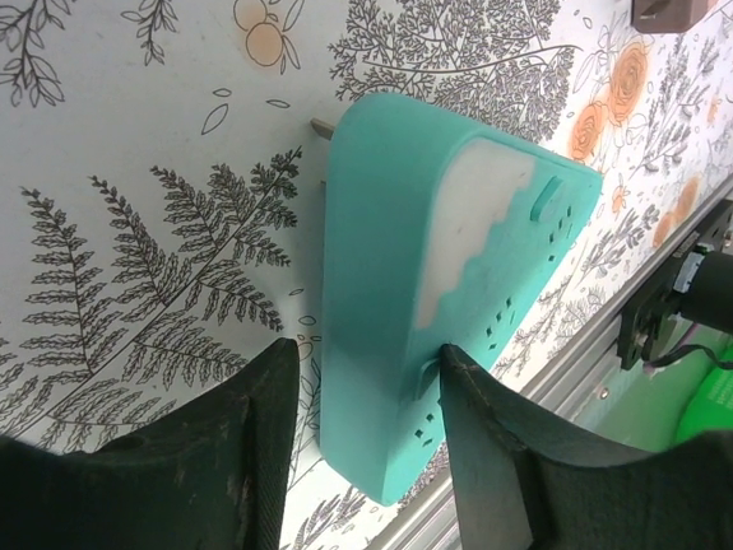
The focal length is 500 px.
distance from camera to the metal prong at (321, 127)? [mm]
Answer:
139mm.
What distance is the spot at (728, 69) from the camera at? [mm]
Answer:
357mm.
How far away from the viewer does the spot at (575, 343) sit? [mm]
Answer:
330mm.
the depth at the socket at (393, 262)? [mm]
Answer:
118mm.
